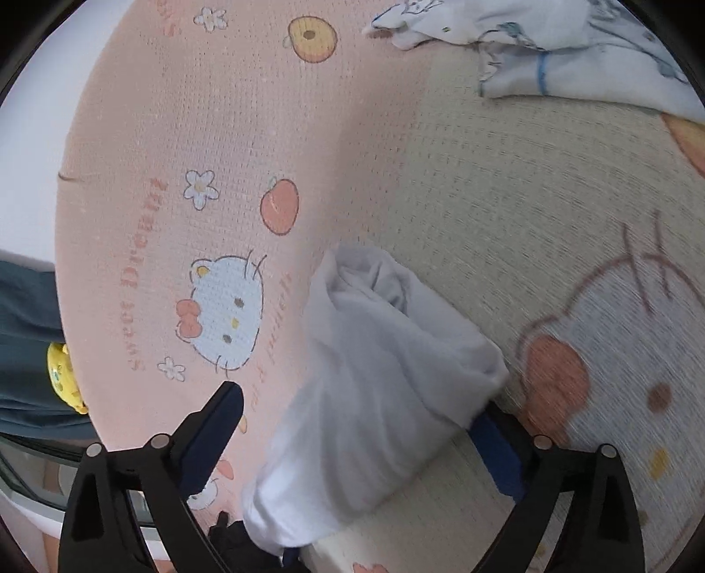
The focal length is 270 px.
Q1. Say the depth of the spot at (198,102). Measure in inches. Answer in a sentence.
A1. I'd estimate 7.2 inches.

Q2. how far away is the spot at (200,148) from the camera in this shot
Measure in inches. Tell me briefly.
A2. Looks like 7.9 inches.

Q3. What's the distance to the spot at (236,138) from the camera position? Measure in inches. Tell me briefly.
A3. 7.7 inches or so.

